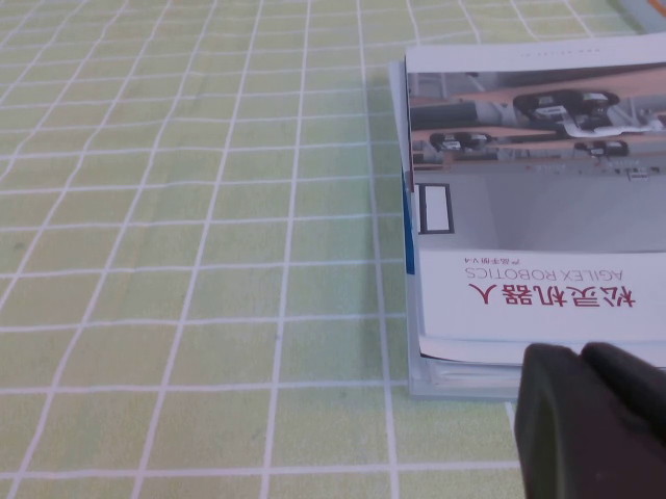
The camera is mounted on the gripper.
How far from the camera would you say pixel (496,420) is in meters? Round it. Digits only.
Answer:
0.26
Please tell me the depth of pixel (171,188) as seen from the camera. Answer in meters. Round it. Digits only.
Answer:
0.41
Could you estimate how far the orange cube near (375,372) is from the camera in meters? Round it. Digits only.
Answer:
not in the image
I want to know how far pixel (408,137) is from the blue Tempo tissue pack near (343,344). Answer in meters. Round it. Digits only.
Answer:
blue Tempo tissue pack not visible
